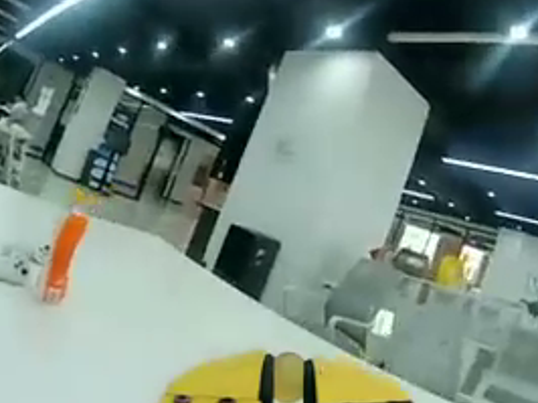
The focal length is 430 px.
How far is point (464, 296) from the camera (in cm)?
214.4
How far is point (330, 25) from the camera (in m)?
3.63
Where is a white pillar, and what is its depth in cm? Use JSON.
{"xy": [326, 163], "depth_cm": 328.0}
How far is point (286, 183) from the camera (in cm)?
342.8
